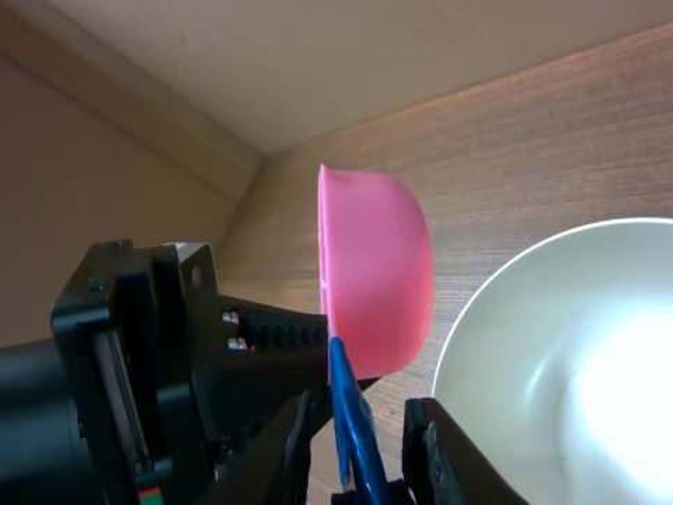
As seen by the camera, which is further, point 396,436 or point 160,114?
point 160,114

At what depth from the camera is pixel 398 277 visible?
5.20 inches

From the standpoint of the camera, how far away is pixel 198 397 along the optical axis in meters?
0.13

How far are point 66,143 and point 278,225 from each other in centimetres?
36.4

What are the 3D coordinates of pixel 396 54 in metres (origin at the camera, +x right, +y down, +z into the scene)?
(0.071, -0.233, 0.528)

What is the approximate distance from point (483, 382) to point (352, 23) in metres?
0.43

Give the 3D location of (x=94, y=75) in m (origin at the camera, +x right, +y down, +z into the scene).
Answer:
(-0.400, -0.295, 0.774)

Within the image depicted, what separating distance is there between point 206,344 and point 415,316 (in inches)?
2.52

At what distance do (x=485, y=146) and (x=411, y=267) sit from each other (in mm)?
366

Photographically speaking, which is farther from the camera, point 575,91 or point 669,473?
point 575,91

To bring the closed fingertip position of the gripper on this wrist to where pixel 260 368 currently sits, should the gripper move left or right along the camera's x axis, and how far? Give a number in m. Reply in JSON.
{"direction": "left", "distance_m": 0.028}

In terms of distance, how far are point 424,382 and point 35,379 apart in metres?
0.30

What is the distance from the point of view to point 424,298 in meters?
0.14

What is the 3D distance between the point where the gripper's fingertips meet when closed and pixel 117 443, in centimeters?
7.1

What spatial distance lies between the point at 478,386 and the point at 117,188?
0.73 meters

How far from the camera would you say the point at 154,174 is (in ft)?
2.71

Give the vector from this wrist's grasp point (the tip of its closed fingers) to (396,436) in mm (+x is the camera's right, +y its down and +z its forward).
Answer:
(44, 119, 280)

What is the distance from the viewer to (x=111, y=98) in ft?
2.59

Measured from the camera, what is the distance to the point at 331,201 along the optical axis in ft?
0.45

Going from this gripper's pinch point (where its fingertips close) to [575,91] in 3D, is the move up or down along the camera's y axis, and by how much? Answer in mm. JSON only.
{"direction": "up", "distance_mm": 180}

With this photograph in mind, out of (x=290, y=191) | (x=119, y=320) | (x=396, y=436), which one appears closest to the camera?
(x=119, y=320)

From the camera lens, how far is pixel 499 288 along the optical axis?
0.807 feet

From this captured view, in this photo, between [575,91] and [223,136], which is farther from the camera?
[223,136]

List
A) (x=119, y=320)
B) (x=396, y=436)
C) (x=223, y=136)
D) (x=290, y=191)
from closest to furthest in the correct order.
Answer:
(x=119, y=320)
(x=396, y=436)
(x=290, y=191)
(x=223, y=136)

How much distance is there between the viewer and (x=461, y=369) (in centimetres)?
24.8

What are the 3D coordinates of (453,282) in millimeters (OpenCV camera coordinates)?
(106, 27, 406)

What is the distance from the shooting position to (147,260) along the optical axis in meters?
0.15
